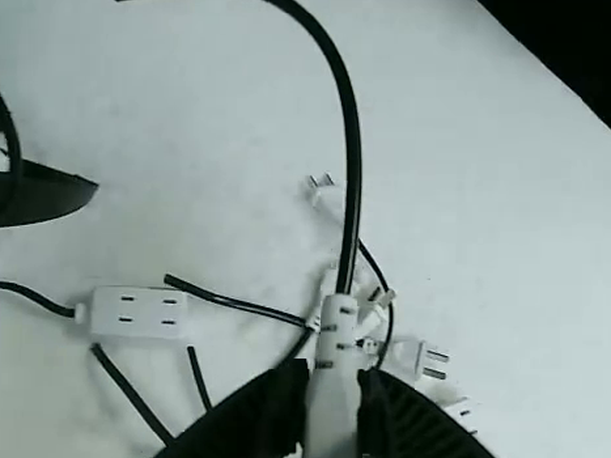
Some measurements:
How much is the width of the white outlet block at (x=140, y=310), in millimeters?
Width-wise, the white outlet block at (x=140, y=310) comes in at 27 mm.
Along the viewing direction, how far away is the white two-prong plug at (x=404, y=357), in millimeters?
The distance between the lens and the white two-prong plug at (x=404, y=357) is 357 mm.
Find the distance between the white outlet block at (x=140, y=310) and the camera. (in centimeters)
Measured from the camera, the white outlet block at (x=140, y=310) is 31.6 cm away.
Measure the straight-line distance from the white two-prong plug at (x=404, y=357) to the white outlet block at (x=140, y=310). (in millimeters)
The estimated distance from the white outlet block at (x=140, y=310) to the white two-prong plug at (x=404, y=357) is 153 mm.
